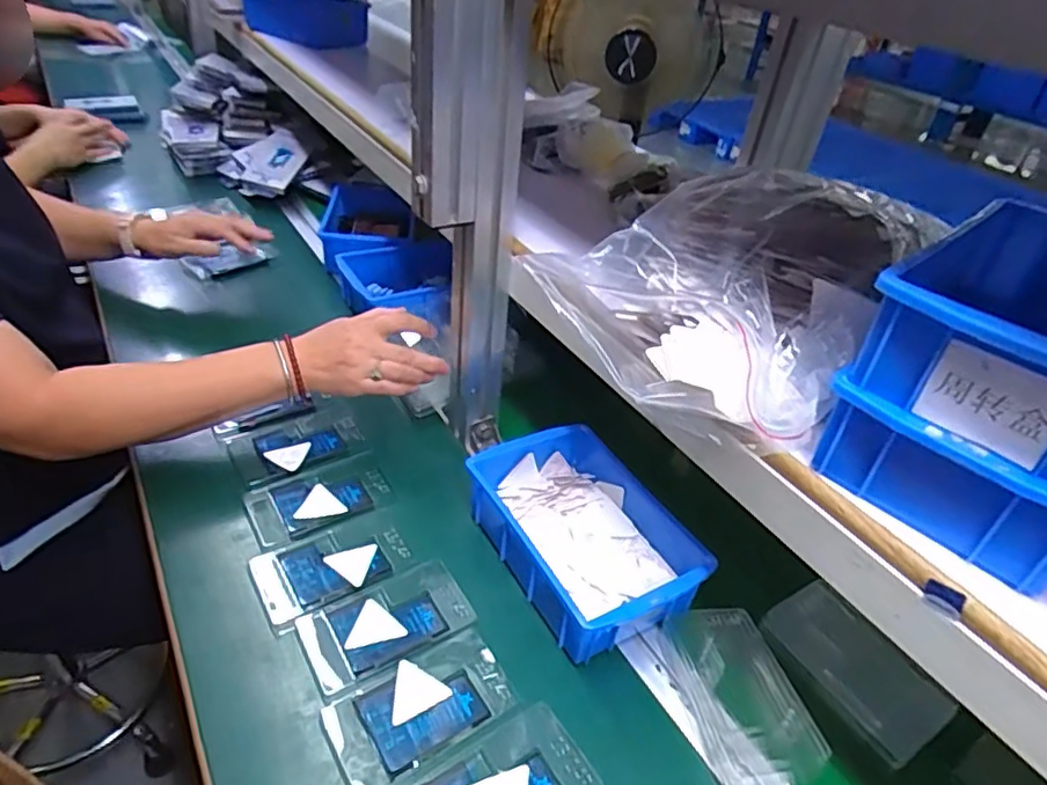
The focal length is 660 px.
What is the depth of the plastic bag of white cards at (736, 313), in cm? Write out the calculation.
Opposite edges: (523, 256), (912, 253)
True span ≈ 26.2 cm
Span in pixels = √((912 - 523)² + (256 - 253)²) = 389 px
Depth = focal length × true span / span in pixels = 660 × 26.2 / 389 = 44.5 cm
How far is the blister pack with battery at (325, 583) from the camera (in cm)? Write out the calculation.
Opposite edges: (259, 600), (398, 530)
True span ≈ 13.4 cm
Span in pixels = √((398 - 259)² + (600 - 530)²) = 156 px
Depth = focal length × true span / span in pixels = 660 × 13.4 / 156 = 56.7 cm
